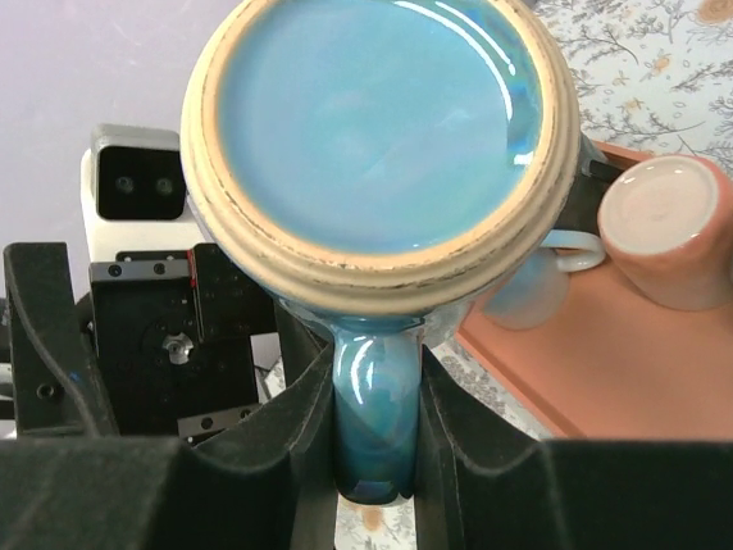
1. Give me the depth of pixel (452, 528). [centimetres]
approximately 6 cm
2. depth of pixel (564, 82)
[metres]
approximately 0.10 m
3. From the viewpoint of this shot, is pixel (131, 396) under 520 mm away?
yes
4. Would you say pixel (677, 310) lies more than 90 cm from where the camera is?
no
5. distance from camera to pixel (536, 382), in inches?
approximately 17 in
